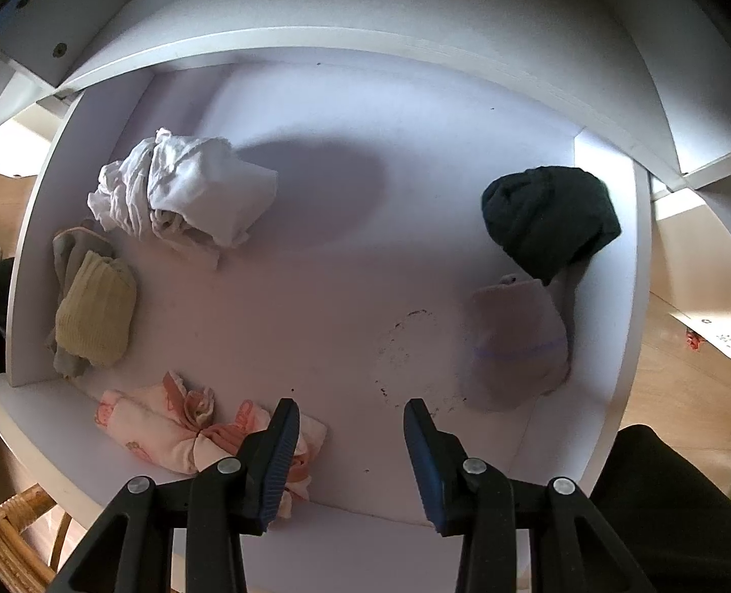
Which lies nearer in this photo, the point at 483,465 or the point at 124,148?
the point at 483,465

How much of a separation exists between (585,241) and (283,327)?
23.6cm

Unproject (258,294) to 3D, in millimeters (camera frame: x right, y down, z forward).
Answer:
(-82, -2, 232)

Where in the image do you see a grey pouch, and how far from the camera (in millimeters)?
[515, 350], 200 millimeters

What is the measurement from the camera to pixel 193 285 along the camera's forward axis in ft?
0.765

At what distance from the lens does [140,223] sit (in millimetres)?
186

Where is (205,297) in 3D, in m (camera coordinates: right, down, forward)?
(-0.131, -0.001, 0.232)

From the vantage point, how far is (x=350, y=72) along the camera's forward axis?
24.8 cm

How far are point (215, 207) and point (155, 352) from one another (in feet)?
0.471

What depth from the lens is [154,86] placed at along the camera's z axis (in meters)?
0.253

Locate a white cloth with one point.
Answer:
[189,193]

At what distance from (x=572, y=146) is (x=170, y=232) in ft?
1.244

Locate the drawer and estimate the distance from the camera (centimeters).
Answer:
(306, 300), 23.1 centimeters

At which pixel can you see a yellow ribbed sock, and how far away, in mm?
(96,319), 186 mm

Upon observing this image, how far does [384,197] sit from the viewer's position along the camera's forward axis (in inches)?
9.34

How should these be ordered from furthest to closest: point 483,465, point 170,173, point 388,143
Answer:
point 388,143, point 170,173, point 483,465

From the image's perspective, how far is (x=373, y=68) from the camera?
248 millimetres

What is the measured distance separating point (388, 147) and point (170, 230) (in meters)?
0.187

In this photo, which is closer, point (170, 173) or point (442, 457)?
point (442, 457)

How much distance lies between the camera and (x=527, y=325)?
0.644 ft

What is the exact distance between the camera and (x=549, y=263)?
0.199 meters
